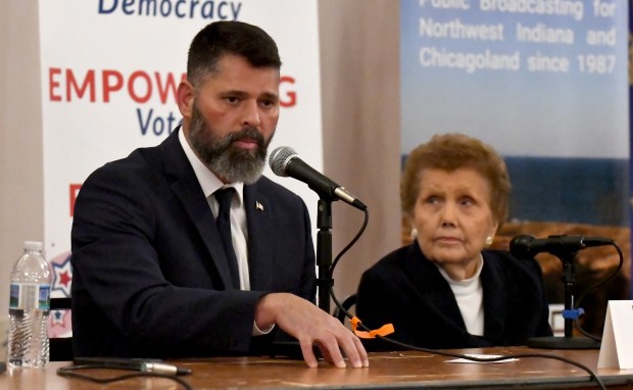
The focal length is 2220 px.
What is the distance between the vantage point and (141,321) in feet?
17.3

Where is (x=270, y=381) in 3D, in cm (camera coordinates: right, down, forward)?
(-9, 36, 424)

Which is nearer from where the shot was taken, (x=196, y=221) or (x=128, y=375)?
(x=128, y=375)

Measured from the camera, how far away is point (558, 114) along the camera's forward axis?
1062 centimetres

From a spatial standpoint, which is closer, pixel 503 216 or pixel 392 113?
pixel 503 216

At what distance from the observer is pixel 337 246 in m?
9.74

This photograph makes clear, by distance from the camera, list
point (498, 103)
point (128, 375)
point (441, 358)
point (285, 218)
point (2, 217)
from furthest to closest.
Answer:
point (498, 103), point (2, 217), point (285, 218), point (441, 358), point (128, 375)

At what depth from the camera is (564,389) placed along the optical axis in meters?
4.60

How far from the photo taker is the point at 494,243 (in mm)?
10344

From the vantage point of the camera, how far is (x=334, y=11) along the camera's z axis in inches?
392

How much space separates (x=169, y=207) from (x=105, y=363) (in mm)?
1352

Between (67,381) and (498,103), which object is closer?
(67,381)

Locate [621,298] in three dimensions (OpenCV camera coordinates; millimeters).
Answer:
(1429, 486, 10422)

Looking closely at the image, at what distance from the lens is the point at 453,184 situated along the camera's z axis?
7.59 metres

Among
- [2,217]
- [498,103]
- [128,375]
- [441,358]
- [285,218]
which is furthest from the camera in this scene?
[498,103]

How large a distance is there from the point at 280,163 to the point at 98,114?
2.95 m

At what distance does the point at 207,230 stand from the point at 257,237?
1.22 ft

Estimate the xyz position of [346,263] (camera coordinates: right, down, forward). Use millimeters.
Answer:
(136, 311, 10016)

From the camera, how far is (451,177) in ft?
25.0

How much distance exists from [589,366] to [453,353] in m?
0.66

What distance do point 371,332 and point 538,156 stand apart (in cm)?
539

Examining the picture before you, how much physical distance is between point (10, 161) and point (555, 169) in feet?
10.0

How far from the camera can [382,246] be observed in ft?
33.0
